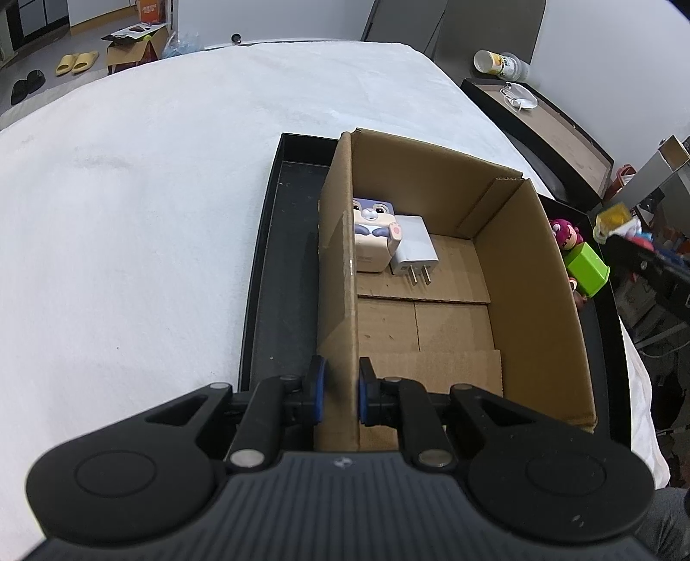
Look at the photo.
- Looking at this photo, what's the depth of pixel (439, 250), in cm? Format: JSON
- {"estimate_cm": 27.5}
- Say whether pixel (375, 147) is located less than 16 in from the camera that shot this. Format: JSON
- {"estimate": true}
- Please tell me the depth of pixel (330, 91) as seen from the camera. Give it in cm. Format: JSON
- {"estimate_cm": 37.6}
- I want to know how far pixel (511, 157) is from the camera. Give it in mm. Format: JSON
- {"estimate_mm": 407}
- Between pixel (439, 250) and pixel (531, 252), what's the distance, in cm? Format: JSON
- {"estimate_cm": 8.5}
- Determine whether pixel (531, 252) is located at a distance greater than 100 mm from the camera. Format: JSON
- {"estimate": true}
